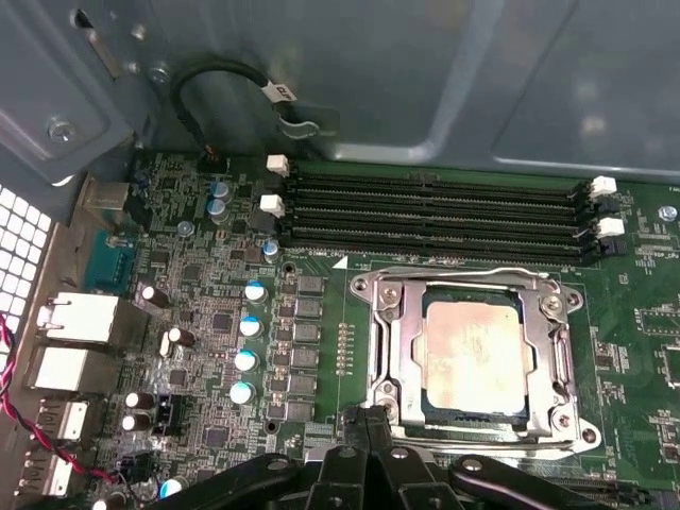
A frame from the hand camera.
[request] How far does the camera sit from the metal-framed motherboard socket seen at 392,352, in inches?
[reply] 6.7 inches.
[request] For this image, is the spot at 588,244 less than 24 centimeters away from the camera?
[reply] Yep.
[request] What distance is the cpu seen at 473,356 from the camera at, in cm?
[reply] 16.8 centimeters.
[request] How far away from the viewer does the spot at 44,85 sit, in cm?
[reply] 11.9 centimeters.
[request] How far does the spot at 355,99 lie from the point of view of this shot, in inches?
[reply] 6.8 inches.
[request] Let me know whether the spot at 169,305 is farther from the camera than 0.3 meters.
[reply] Nope.
